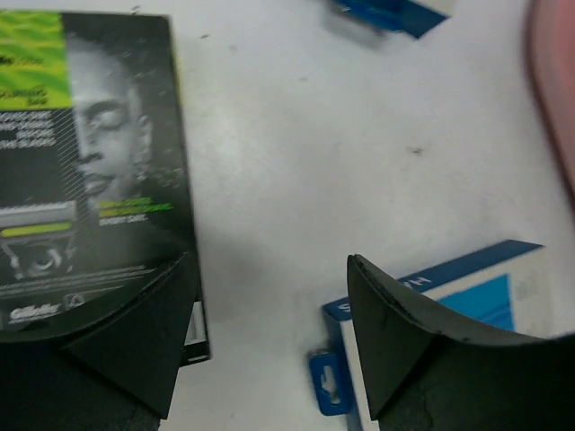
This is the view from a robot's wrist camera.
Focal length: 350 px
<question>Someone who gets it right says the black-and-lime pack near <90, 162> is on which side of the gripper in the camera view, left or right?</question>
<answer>left</answer>
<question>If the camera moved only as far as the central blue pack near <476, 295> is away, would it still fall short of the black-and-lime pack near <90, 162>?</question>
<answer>no</answer>
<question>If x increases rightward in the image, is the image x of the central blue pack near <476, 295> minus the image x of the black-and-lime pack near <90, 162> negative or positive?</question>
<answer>positive</answer>
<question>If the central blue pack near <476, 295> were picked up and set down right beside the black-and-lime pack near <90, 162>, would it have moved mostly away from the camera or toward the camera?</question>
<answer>toward the camera</answer>
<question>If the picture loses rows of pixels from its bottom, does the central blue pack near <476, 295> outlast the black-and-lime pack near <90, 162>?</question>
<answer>no</answer>
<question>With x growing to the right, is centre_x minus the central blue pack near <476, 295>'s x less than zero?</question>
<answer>yes</answer>
